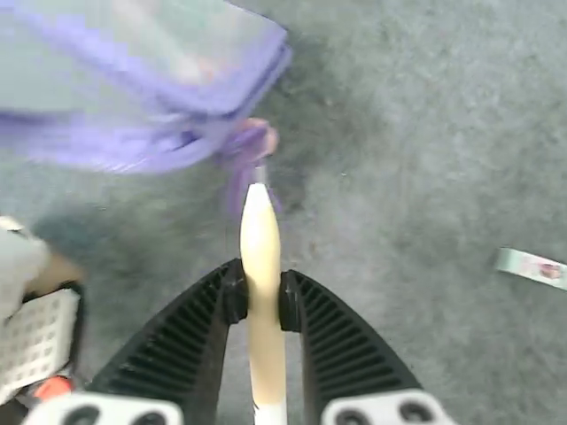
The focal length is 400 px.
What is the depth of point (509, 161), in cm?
29.2
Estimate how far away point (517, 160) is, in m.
0.292
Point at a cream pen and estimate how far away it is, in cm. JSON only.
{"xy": [262, 266], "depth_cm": 11.7}
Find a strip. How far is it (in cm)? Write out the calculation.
Pixel: (531, 266)
Endpoints: (530, 279), (537, 255)
Apparent size = √((537 - 530)² + (279 - 255)²) = 25 px
True size ≈ 1.8 cm
Distance from the camera = focal length × true size / apparent size = 400 × 1.8 / 25 = 28.8 cm
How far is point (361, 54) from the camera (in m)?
0.290
